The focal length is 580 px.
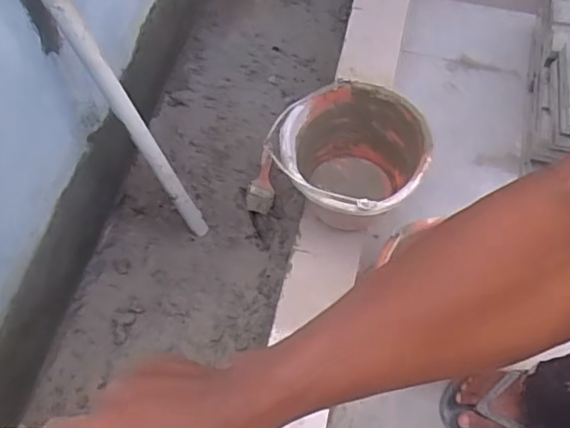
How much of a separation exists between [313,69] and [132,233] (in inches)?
21.78

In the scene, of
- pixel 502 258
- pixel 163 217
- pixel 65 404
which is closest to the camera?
pixel 502 258

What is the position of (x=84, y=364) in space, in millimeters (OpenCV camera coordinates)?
(-368, 277, 1066)

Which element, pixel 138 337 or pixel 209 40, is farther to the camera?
pixel 209 40

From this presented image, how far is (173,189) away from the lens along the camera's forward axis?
1.087 meters

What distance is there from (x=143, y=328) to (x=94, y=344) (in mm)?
92

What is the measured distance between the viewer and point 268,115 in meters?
1.294

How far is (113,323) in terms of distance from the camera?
1085 millimetres

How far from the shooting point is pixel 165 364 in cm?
37.2

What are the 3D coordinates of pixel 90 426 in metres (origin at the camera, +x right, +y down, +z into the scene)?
(-0.116, 0.127, 0.345)

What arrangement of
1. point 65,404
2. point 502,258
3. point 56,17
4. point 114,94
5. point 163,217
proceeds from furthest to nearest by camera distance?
point 163,217
point 65,404
point 114,94
point 56,17
point 502,258

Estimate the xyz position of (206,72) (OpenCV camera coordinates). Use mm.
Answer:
(-179, -321, 1321)

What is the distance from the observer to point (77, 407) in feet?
3.460

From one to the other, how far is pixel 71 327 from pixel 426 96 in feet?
2.830

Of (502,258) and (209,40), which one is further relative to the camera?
(209,40)

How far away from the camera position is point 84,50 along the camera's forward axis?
2.795 feet

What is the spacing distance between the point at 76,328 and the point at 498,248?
956 mm

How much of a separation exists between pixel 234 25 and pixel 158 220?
49.0cm

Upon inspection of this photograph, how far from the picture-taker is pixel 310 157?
1.047m

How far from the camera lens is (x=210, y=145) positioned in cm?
127.0

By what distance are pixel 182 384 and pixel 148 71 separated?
103.6 cm

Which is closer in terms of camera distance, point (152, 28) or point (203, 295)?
point (203, 295)

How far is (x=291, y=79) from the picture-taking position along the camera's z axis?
133.6 centimetres
